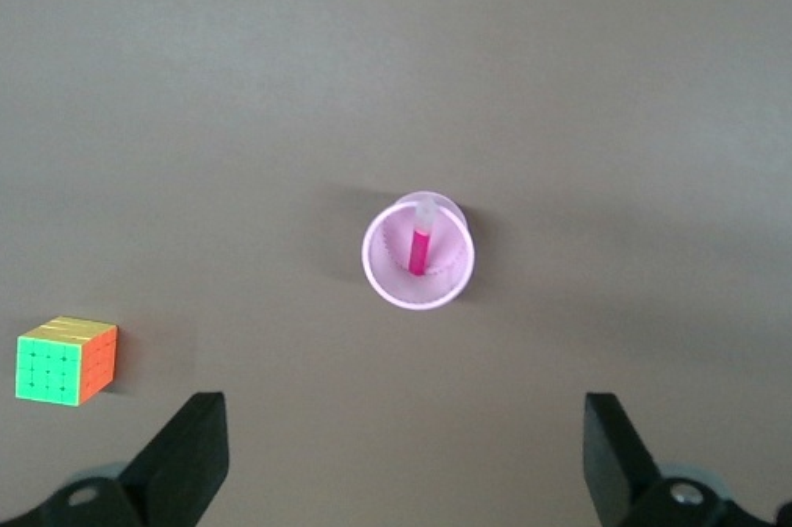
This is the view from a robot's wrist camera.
What advance is still needed to bring the fingertips level with the pink marker @ (428, 207)? Answer in cm.
=> 31.5 centimetres.
In a straight line, how far is the pink cup @ (410, 288) from the fingertips? Answer in cm.
=> 37.3 centimetres.
End effector frame, image vertical: up or down toward the pink marker @ (428, 207)?
=> Up.
